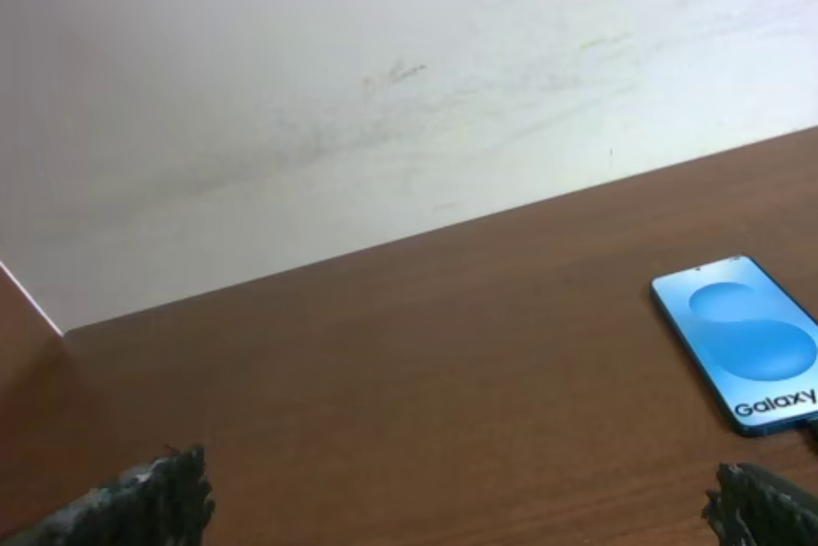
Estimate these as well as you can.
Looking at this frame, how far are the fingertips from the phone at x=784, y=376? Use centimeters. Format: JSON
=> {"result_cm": 27.4}
